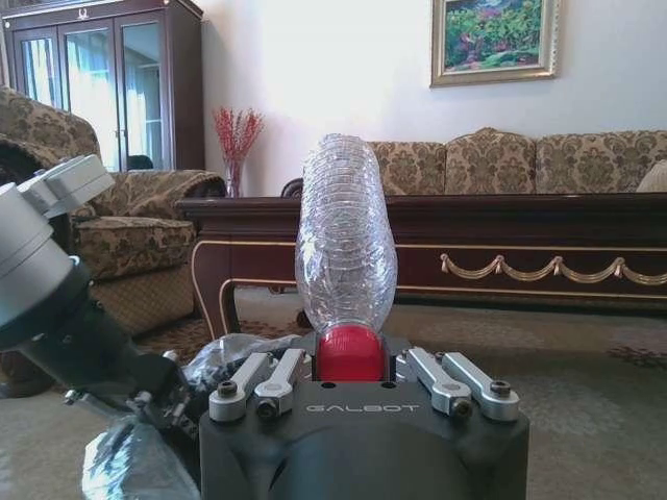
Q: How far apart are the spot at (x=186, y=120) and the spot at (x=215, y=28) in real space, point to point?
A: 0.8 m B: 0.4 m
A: A: 0.8 m
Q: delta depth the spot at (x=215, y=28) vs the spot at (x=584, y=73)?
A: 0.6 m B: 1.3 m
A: A: 0.6 m
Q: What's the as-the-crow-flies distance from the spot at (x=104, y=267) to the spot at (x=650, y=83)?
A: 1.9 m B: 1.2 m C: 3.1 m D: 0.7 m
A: C: 3.1 m
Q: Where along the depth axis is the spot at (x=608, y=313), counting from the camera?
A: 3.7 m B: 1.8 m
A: B: 1.8 m
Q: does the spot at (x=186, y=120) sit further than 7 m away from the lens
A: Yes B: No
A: B: No
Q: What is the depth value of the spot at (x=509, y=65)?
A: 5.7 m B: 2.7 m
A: B: 2.7 m
